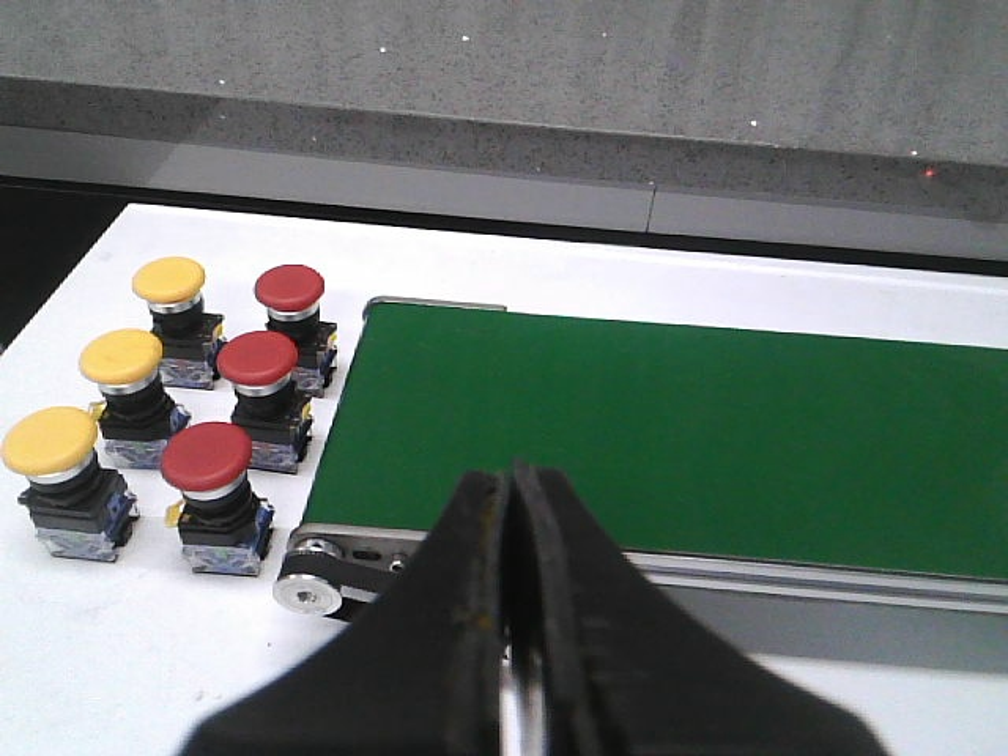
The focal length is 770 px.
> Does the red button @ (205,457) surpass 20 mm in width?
yes
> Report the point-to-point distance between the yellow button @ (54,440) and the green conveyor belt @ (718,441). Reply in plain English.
Between the yellow button @ (54,440) and the green conveyor belt @ (718,441), the distance is 298 mm.
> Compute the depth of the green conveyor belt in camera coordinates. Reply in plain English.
From the viewpoint of this photo, the green conveyor belt is 365 mm away.
